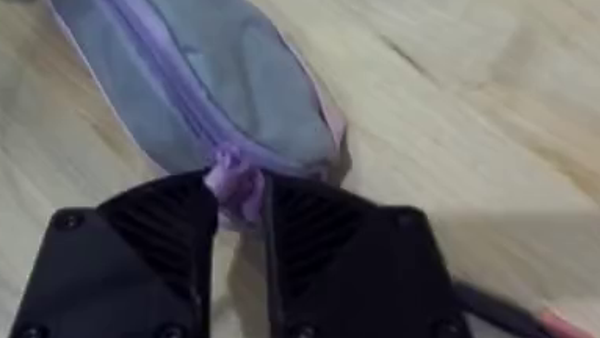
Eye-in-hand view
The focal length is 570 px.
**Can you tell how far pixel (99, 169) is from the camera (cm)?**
Roughly 30.2 cm.

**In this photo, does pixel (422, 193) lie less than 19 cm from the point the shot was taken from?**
no

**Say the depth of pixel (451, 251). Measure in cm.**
27.4 cm.

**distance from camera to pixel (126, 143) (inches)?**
I'd say 11.8 in.

